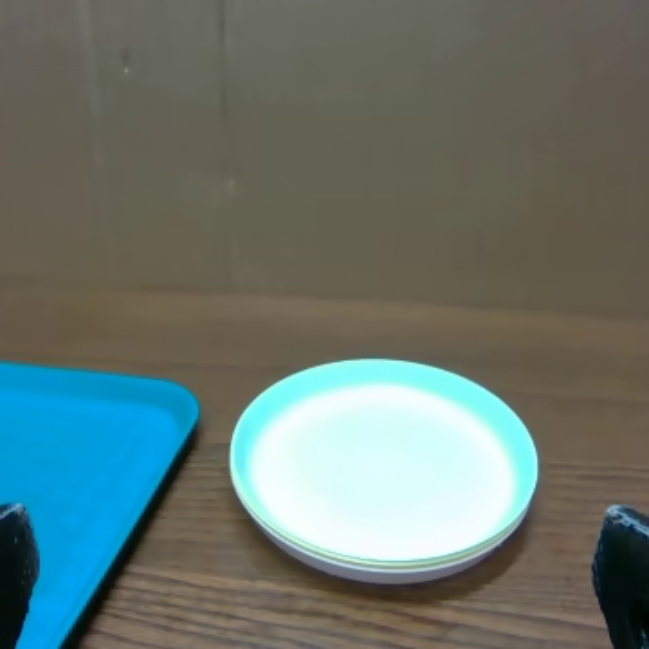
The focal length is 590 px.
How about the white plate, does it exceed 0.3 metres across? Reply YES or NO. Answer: NO
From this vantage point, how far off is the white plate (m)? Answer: 0.385
